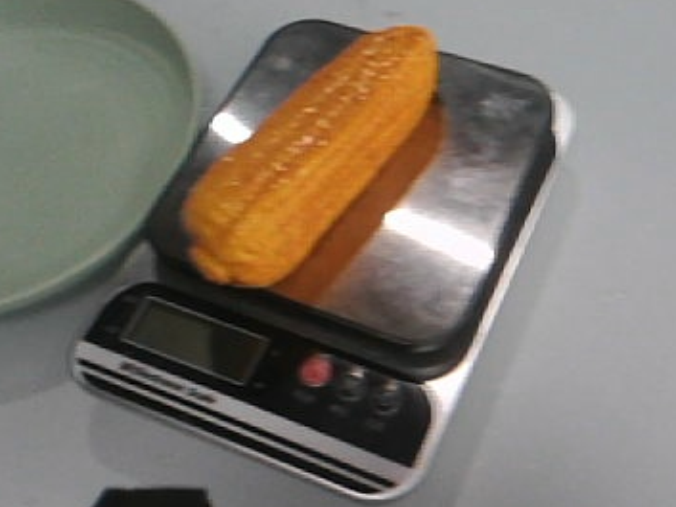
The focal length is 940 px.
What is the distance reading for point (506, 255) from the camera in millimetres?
357

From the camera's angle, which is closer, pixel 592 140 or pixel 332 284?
pixel 332 284

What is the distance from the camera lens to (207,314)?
14.74 inches

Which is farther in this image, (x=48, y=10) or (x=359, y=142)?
(x=48, y=10)

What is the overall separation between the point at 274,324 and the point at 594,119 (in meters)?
0.179

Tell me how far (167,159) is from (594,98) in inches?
7.81

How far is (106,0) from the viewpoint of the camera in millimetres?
483

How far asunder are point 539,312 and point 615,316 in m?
0.031

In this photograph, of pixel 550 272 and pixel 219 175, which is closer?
pixel 219 175

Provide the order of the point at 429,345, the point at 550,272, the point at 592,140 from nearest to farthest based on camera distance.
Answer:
the point at 429,345
the point at 550,272
the point at 592,140

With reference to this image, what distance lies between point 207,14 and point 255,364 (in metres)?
0.224

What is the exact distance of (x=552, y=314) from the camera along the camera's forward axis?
37.5 centimetres

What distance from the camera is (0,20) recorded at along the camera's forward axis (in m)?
0.500

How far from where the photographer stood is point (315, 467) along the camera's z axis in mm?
332

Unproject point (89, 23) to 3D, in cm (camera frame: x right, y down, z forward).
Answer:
(-12.2, -11.3, 49.1)

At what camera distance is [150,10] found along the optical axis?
1.530 feet

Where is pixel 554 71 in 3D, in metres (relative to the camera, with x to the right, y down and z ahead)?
(0.104, -0.087, 0.449)

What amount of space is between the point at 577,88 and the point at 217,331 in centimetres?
20.5

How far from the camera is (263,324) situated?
1.204ft

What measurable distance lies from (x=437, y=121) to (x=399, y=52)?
1.50 inches

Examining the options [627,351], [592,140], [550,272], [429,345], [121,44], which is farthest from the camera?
[121,44]

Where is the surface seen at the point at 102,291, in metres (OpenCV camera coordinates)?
(-0.098, 0.016, 0.410)

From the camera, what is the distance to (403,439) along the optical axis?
33.1 centimetres
